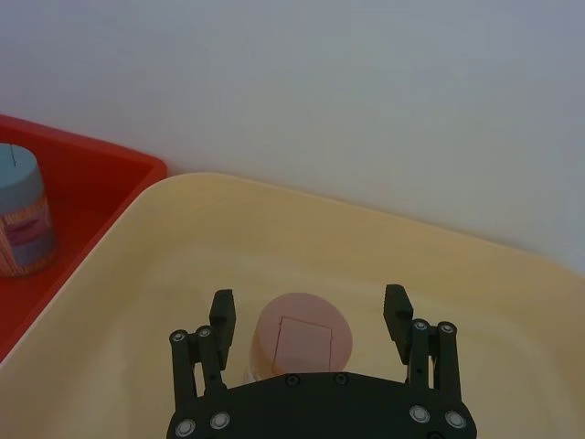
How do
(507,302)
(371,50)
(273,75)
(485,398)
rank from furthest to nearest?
(507,302), (485,398), (273,75), (371,50)

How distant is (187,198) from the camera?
0.869 feet

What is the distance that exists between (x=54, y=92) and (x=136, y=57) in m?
0.08

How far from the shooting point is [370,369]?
253 mm

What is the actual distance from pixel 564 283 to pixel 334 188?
0.19 metres

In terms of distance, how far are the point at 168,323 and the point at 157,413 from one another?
0.191 feet

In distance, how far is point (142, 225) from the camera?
0.23m

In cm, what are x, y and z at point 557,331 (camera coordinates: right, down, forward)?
(21.6, 9.2, 29.2)

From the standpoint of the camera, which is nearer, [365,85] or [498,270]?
[365,85]

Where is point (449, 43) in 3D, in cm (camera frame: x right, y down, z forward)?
(8.5, -9.7, 19.6)

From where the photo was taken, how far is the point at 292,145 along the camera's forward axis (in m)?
0.26

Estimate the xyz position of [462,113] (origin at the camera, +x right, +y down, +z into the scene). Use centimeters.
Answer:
(10.3, -6.5, 22.0)

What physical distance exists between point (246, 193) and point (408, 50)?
14.2 centimetres

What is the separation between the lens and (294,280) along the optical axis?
29.6cm

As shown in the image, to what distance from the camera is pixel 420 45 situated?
0.20 m

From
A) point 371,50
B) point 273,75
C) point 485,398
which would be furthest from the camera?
point 485,398

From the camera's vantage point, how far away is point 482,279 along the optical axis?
28.6 cm

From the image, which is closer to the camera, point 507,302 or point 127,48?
point 127,48

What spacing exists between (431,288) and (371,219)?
8.7 centimetres

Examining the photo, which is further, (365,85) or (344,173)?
(344,173)

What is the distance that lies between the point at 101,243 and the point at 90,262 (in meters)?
0.01

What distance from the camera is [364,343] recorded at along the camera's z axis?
26.7cm

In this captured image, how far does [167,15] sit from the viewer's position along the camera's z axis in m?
0.22
